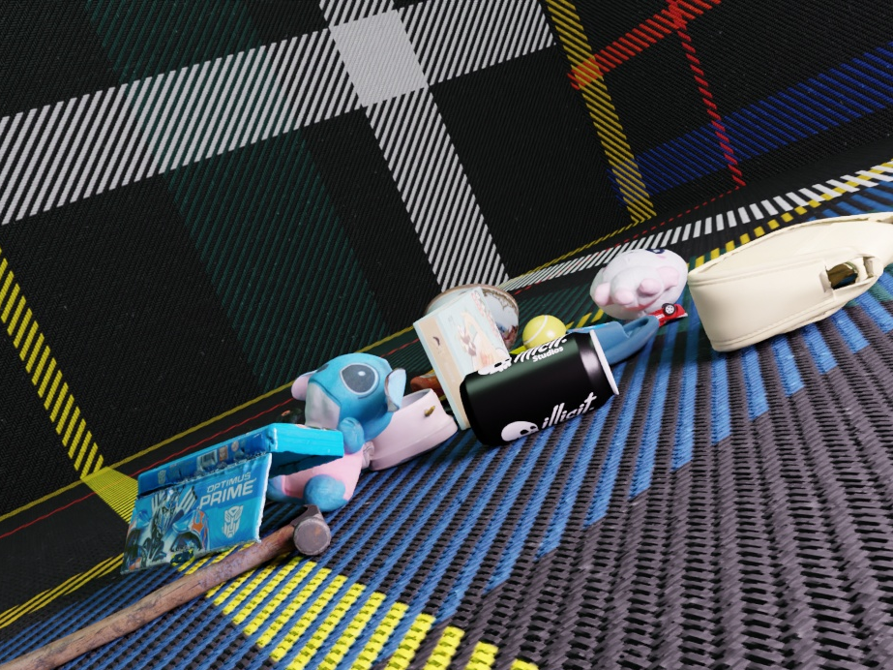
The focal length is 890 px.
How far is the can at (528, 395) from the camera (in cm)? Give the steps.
Endpoints: (466, 417), (607, 360)
True size ≈ 15.4 cm
Size in pixels = √((607 − 466)² + (417 − 360)²) = 152 px
Distance = focal length × true size ÷ size in pixels = 890 × 15.4 ÷ 152 = 90.2 cm
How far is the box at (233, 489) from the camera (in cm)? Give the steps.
Endpoints: (126, 534), (344, 451)
True size ≈ 23.5 cm
Size in pixels = √((344 − 126)² + (534 − 451)²) = 233 px
Distance = focal length × true size ÷ size in pixels = 890 × 23.5 ÷ 233 = 89.8 cm
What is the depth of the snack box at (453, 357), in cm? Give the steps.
Endpoints: (421, 317), (469, 426)
True size ≈ 15.3 cm
Size in pixels = √((469 − 421)² + (426 − 317)²) = 119 px
Distance = focal length × true size ÷ size in pixels = 890 × 15.3 ÷ 119 = 114.4 cm
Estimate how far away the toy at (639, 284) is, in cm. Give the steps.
Endpoints: (591, 284), (686, 284)
True size ≈ 13.1 cm
Size in pixels = 686 − 591 = 95 px
Distance = focal length × true size ÷ size in pixels = 890 × 13.1 ÷ 95 = 122.7 cm
